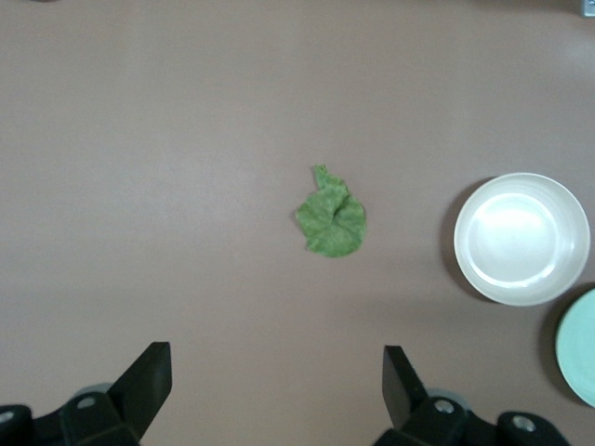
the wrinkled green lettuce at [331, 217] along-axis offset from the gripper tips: 39.2 centimeters.
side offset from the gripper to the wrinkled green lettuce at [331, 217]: 5.7 centimeters to the right.
